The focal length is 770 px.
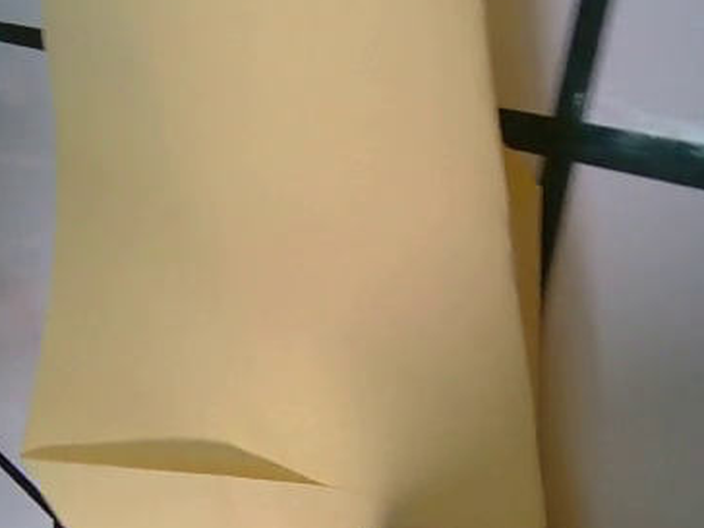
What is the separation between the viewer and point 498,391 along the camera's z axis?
0.269 ft

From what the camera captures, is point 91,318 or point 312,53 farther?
point 91,318

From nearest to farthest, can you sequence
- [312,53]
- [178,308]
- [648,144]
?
[648,144] → [312,53] → [178,308]

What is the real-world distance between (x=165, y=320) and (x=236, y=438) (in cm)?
2.5

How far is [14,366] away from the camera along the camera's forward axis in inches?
6.84

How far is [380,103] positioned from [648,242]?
0.112 ft

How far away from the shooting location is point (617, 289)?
76 millimetres

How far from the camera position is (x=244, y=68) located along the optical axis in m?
0.105

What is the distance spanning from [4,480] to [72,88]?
103 millimetres

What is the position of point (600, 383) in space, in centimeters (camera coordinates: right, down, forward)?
(2.6, 1.2, 7.8)

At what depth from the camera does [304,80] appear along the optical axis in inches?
3.82

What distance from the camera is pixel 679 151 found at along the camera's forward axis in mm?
71

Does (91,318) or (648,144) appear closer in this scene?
(648,144)

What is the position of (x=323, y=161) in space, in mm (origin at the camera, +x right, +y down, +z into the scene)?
(-3, -13, 96)

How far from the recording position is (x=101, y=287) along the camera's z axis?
14.2 cm

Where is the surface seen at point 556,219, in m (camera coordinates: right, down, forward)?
(0.021, -0.005, 0.080)

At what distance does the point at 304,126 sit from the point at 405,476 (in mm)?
45

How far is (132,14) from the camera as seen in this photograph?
123 mm

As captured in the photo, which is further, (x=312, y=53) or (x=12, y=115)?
(x=12, y=115)

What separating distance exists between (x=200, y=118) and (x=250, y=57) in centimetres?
1.4

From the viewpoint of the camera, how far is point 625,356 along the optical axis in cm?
7.6

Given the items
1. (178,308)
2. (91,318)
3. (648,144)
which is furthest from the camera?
(91,318)
